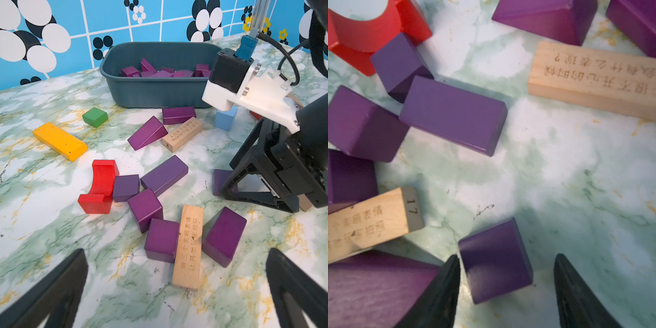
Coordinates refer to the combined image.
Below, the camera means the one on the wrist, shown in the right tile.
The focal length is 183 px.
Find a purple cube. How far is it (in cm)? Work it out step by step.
Pixel: (495, 261)
Endpoints: (465, 271), (525, 250)
Size in pixels = sqrt((525 - 465)^2 + (271 - 250)^2) = 64 px
Real size: about 3.3 cm
Depth = focal length * real size / size in pixels = 183 * 3.3 / 64 = 9.4 cm
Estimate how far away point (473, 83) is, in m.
0.126
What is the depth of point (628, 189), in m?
0.102
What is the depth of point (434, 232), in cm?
11.5
